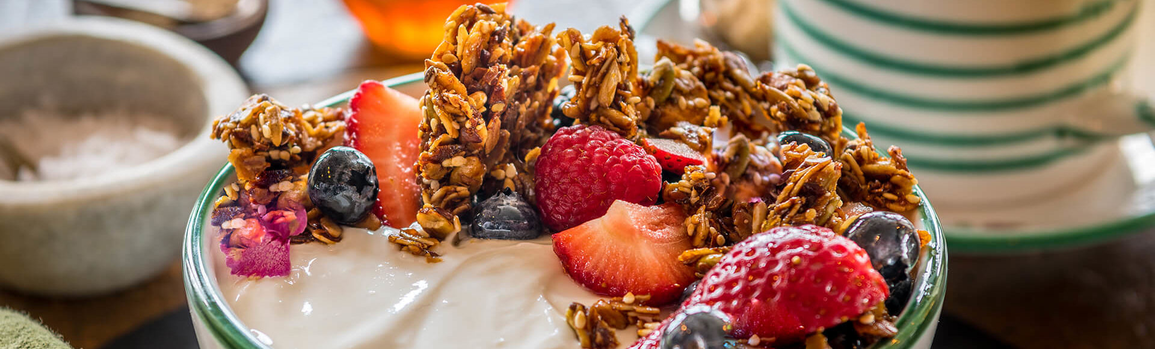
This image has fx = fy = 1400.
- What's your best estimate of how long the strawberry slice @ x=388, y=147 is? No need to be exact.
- 3 cm.
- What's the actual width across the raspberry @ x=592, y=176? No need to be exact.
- 2 cm.
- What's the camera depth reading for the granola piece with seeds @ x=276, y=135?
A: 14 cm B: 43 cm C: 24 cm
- C
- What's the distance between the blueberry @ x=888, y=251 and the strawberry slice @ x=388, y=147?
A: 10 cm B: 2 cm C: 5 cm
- A
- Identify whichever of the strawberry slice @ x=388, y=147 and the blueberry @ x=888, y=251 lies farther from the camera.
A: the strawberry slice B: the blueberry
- A
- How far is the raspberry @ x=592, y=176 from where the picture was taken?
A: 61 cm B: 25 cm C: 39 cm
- B
